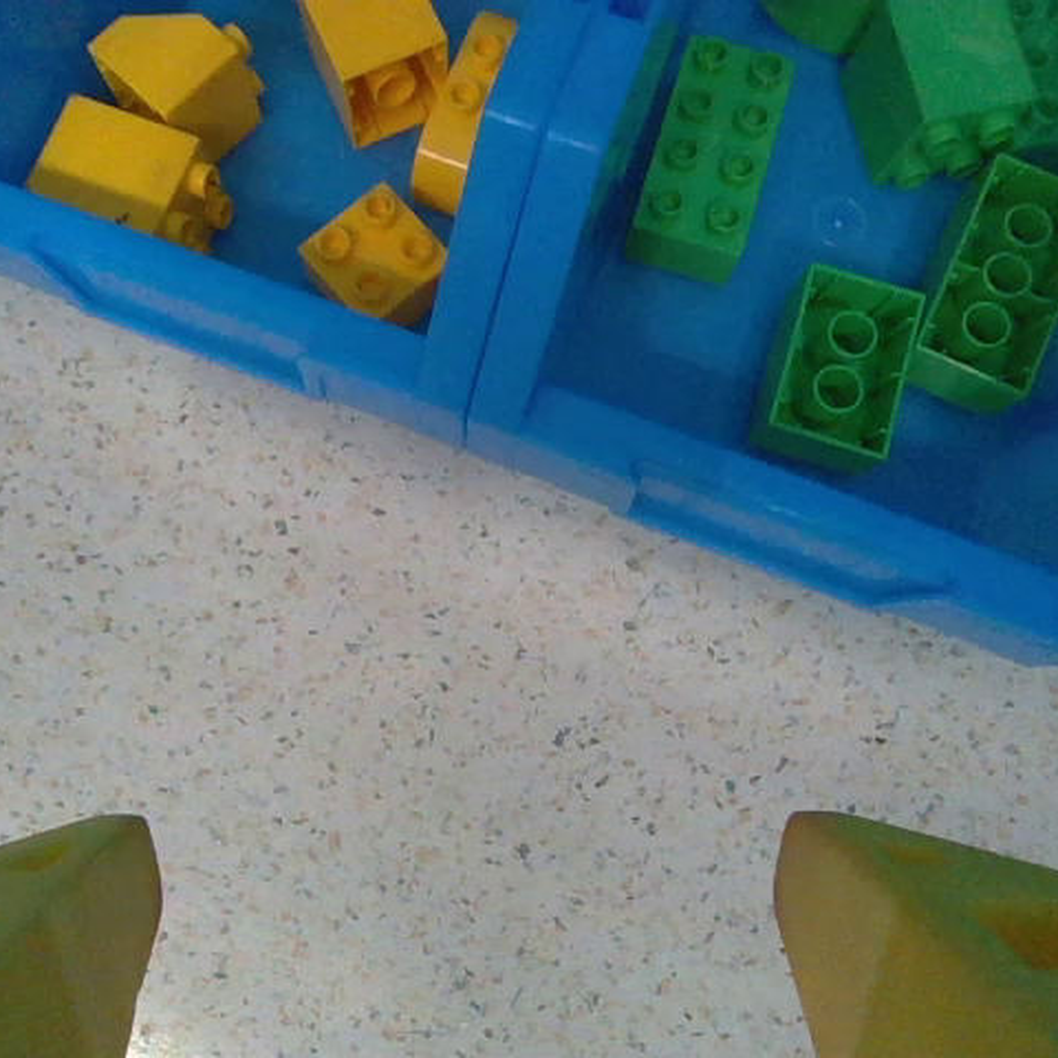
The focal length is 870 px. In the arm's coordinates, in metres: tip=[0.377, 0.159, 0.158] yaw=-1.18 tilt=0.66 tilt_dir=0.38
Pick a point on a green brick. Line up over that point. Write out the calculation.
Green brick: pixel (717, 142)
Going straight down, the gripper lands at: (461, 772)
Error right in the image ≈ 0.075 m
Error up in the image ≈ 0.172 m
Image right, in the arm's axes = (cos(yaw), sin(yaw)) = (cos(-1.18), sin(-1.18)) = (0.381, -0.925)
Image up, in the arm's axes = (-sin(yaw), cos(yaw)) = (0.925, 0.381)
Move = error right × image right + error up × image up = 0.075 × (0.381, -0.925) + 0.172 × (0.925, 0.381) = (0.188, -0.004) m
Goal = tip + move = (0.377, 0.159) + (0.188, -0.004) = (0.565, 0.155) m
Distance to move = √(0.188² + (-0.004)²) = 0.188 m
Lined up before moving (within 0.02 m)? 0.188 ≥ 0.02, so no
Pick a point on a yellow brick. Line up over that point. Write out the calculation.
Yellow brick: pixel (452, 131)
Going straight down, the gripper lands at: (461, 772)
Error right in the image ≈ 0.001 m
Error up in the image ≈ 0.177 m
Image right, in the arm's axes = (cos(yaw), sin(yaw)) = (cos(-1.18), sin(-1.18)) = (0.381, -0.925)
Image up, in the arm's axes = (-sin(yaw), cos(yaw)) = (0.925, 0.381)
Move = error right × image right + error up × image up = 0.001 × (0.381, -0.925) + 0.177 × (0.925, 0.381) = (0.164, 0.067) m
Goal = tip + move = (0.377, 0.159) + (0.164, 0.067) = (0.541, 0.226) m
Distance to move = √(0.164² + 0.067²) = 0.177 m
Lined up before moving (within 0.02 m)? 0.177 ≥ 0.02, so no
